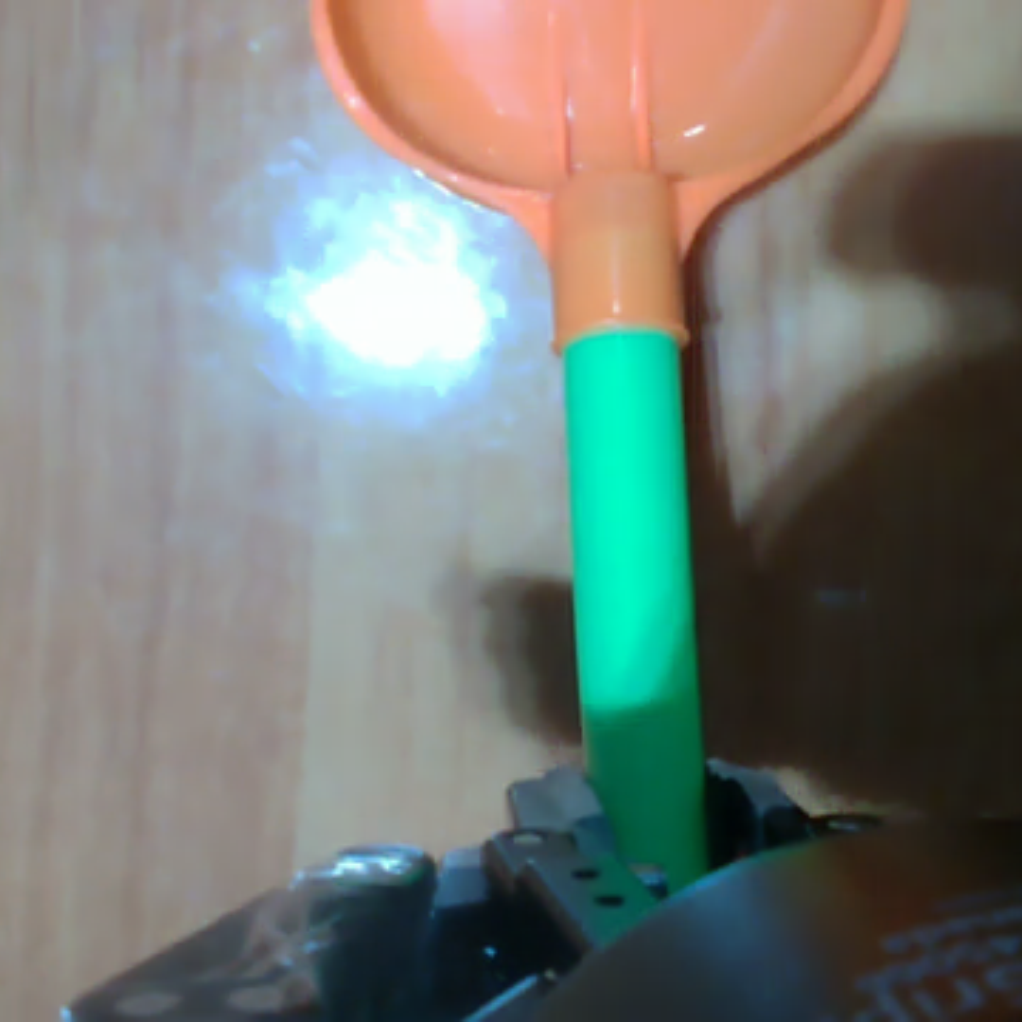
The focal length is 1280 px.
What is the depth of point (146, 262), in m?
0.27
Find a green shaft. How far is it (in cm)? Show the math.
Pixel: (623, 396)
Edges: (577, 613), (691, 606)
Apparent size = sqrt((691 - 577)^2 + (613 - 606)^2) = 114 px
Real size: about 1.6 cm
Distance = focal length * real size / apparent size = 1280 * 1.6 / 114 = 18.0 cm
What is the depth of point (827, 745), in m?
0.27
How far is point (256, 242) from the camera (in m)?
0.27
